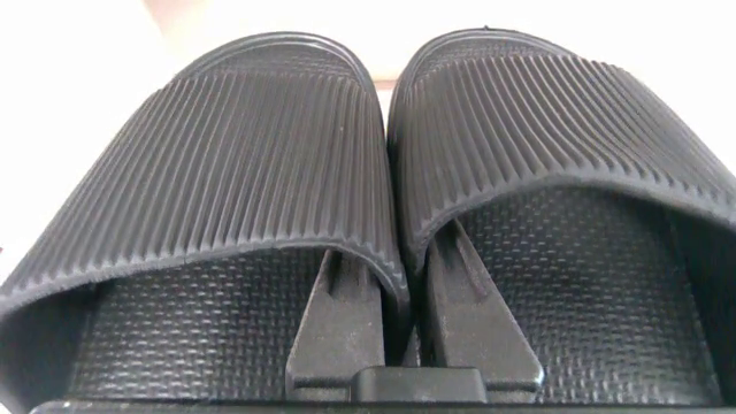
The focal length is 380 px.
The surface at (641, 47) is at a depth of 46.3 cm.
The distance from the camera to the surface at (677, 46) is 46.7 cm.
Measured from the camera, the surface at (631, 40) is 45.4 cm away.
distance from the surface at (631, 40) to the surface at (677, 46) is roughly 6.9 cm
